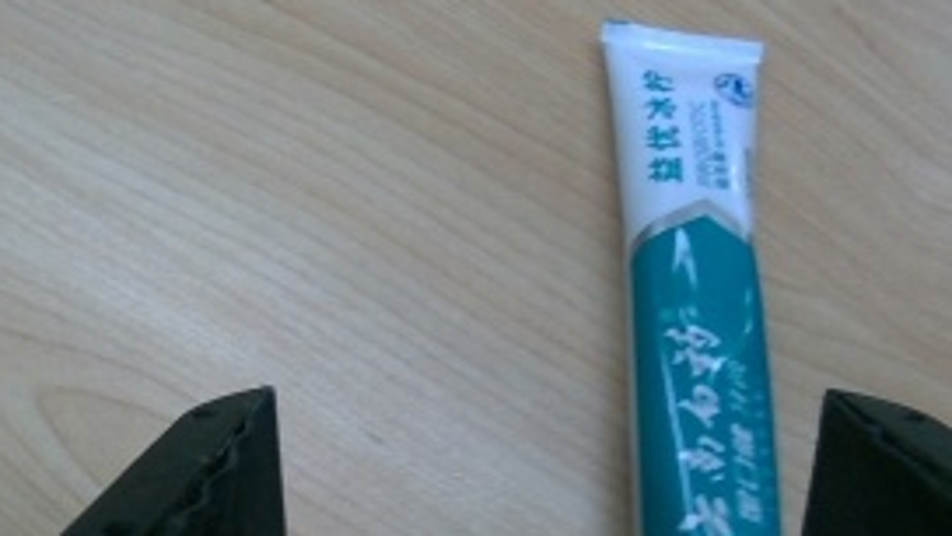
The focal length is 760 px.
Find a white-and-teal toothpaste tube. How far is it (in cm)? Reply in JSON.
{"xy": [684, 78], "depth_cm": 20.2}
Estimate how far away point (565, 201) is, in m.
0.201
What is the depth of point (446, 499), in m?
0.174
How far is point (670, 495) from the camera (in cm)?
15.8
